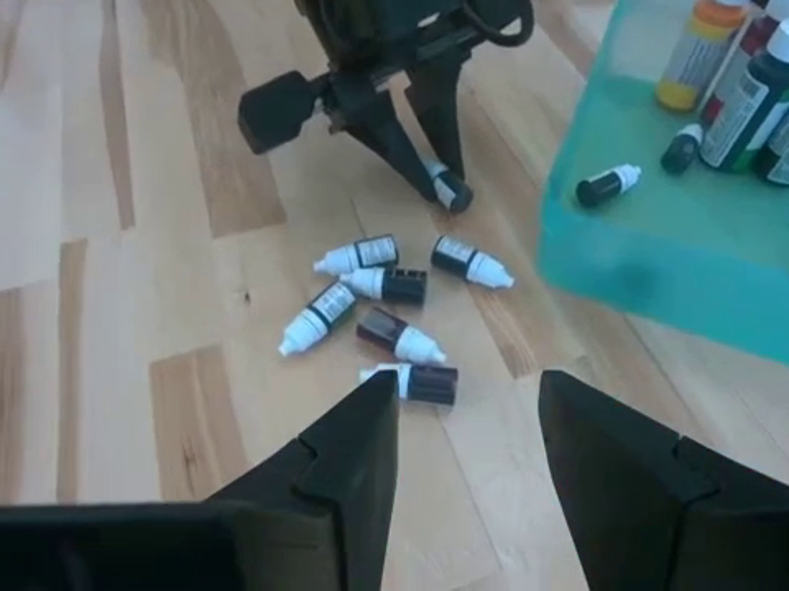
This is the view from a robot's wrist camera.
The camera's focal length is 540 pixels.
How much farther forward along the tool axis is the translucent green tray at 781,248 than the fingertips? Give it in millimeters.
Around 231mm to go.
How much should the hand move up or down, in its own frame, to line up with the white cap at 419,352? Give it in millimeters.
Move 65mm down.
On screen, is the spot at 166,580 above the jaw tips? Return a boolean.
False.
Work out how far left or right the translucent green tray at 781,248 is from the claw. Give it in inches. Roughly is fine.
For the translucent green tray at 781,248: 9in right.
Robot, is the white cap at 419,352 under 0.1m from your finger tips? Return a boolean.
False
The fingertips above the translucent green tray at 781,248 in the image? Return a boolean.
False.
